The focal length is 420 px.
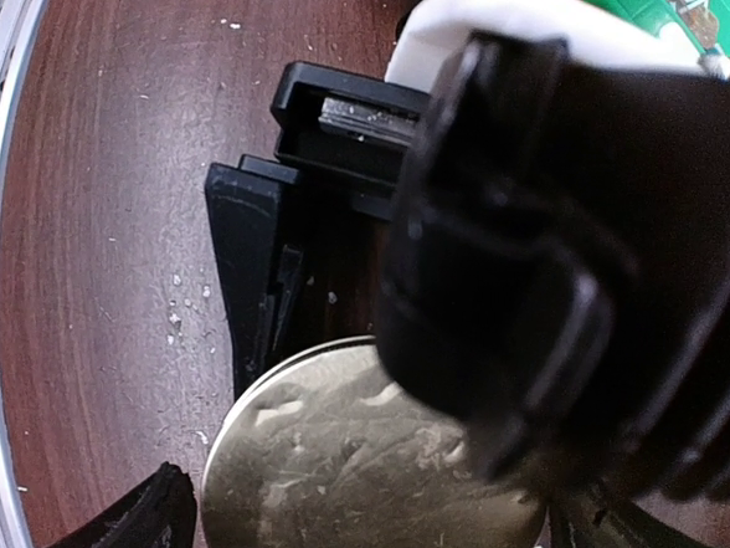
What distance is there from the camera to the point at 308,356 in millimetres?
89

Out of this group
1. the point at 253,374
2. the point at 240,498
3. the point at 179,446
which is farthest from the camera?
the point at 179,446

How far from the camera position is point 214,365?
15.0 centimetres

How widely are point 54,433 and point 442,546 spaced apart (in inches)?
6.70

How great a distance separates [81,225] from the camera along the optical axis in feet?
0.50

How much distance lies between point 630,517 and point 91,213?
206 mm

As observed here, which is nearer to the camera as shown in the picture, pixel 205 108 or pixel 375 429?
pixel 375 429

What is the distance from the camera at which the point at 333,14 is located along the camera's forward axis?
164 mm

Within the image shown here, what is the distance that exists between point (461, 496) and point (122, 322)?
14.0 centimetres

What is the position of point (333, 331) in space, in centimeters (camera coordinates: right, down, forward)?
(-1.2, 2.1, 15.2)

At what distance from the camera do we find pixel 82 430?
14.6 centimetres

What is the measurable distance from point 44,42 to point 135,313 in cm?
16.7

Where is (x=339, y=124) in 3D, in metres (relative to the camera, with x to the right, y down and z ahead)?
(-0.006, -0.035, 0.096)

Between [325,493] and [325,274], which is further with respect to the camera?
[325,274]

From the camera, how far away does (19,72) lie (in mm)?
158

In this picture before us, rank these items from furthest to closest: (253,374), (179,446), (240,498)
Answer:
1. (179,446)
2. (253,374)
3. (240,498)

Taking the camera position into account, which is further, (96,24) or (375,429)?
(96,24)

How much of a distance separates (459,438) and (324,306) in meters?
0.08

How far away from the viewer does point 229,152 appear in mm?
157

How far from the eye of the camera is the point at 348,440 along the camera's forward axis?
0.09m

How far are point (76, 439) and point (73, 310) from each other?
5.7 cm

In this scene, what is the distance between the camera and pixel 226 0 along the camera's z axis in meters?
0.16

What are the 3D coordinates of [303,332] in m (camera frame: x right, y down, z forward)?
(-0.022, 0.021, 0.152)
